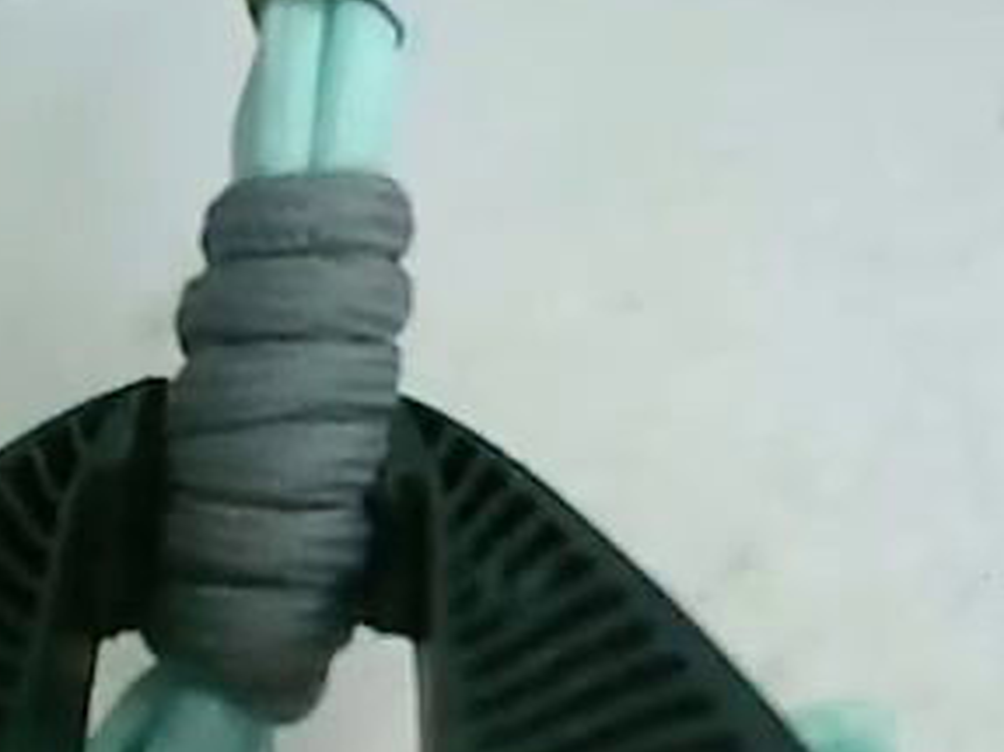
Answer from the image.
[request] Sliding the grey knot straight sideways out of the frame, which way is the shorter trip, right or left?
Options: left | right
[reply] left
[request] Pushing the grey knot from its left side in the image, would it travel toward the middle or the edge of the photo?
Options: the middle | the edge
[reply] the middle
